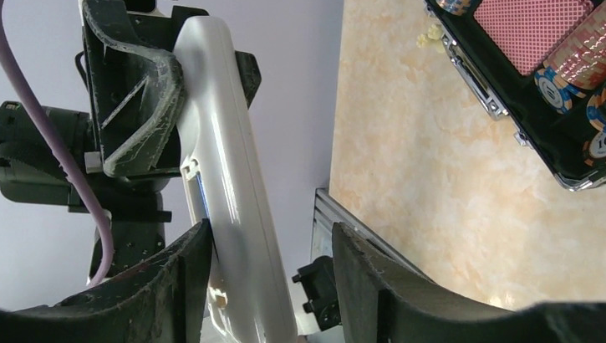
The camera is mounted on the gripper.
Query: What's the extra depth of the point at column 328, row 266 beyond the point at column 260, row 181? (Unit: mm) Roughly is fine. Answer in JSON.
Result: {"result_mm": 358}
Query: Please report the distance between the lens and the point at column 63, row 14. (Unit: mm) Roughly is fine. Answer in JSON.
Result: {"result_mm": 533}
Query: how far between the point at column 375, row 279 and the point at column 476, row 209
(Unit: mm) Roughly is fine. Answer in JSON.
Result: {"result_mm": 362}
